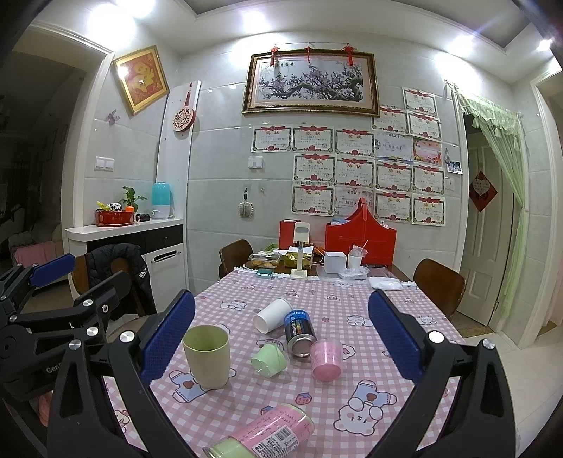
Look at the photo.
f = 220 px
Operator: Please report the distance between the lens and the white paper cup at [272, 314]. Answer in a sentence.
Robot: The distance from the camera to the white paper cup at [272, 314] is 0.51m.
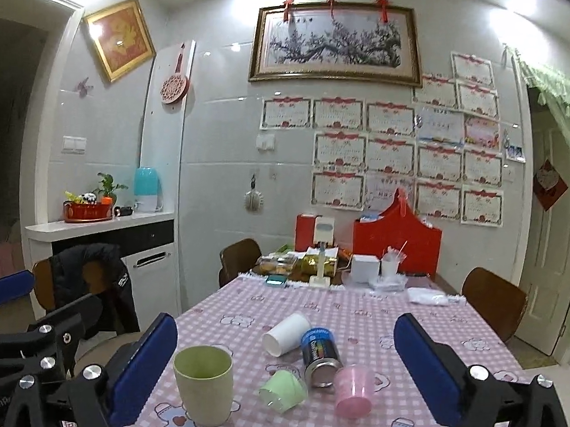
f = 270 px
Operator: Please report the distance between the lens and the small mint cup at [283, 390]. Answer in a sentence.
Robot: The distance from the camera to the small mint cup at [283, 390] is 0.35m.
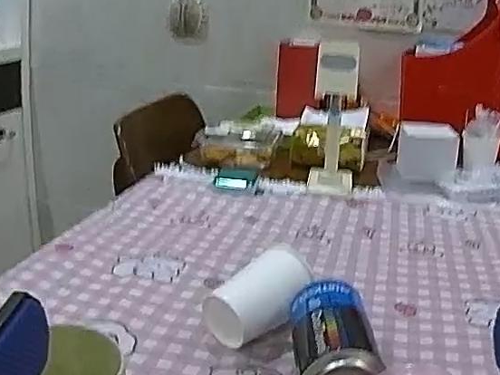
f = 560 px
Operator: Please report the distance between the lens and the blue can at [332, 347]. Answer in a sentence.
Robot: The distance from the camera to the blue can at [332, 347] is 0.38m.
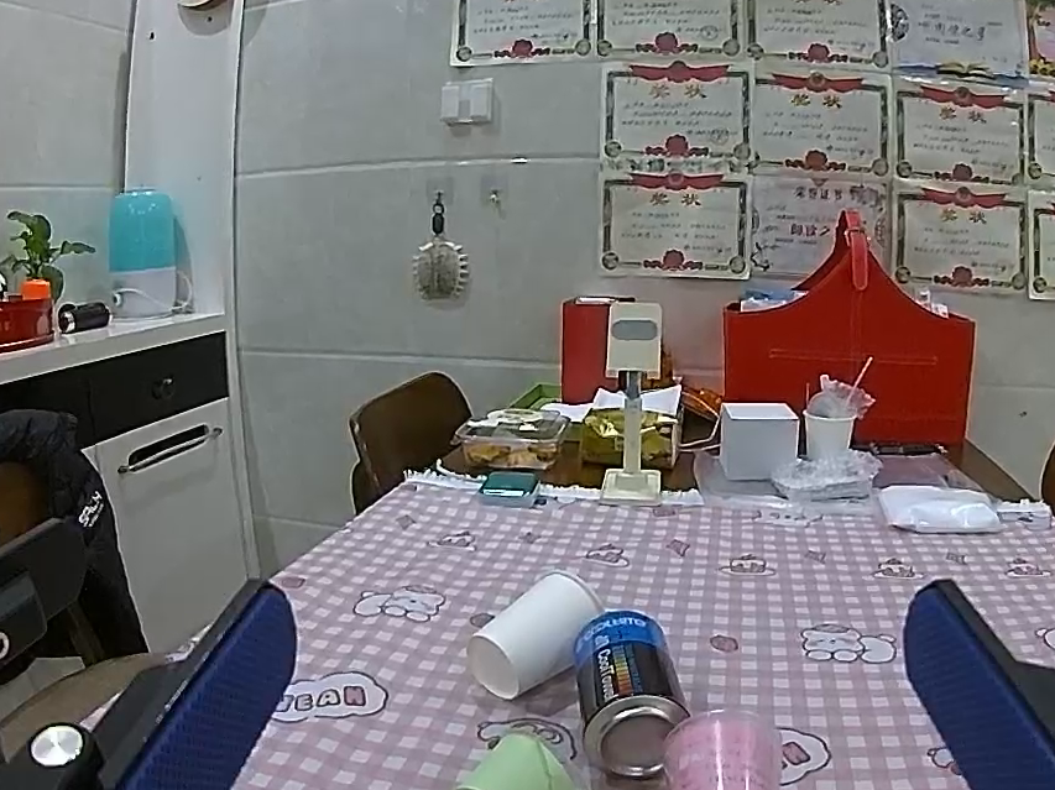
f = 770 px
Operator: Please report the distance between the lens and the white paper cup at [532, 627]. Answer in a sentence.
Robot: The distance from the camera to the white paper cup at [532, 627] is 0.52m.
